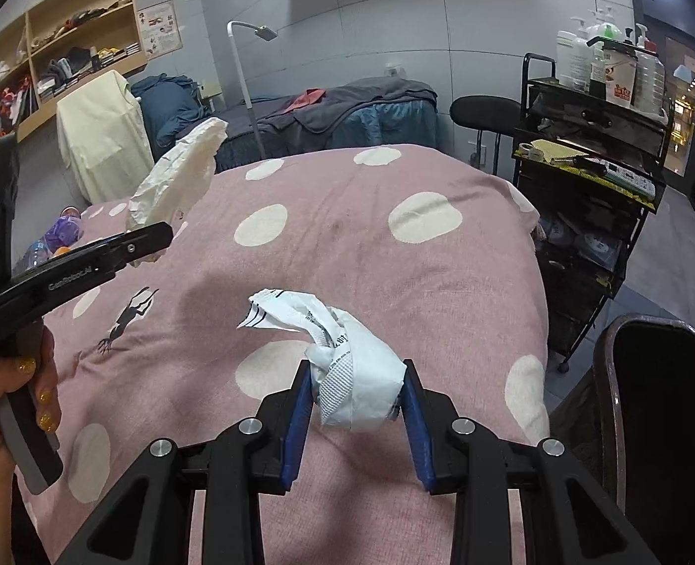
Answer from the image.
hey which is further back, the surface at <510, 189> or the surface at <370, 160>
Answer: the surface at <370, 160>
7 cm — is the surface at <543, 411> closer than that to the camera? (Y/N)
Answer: N
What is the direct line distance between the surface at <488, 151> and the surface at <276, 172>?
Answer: around 88.1 cm
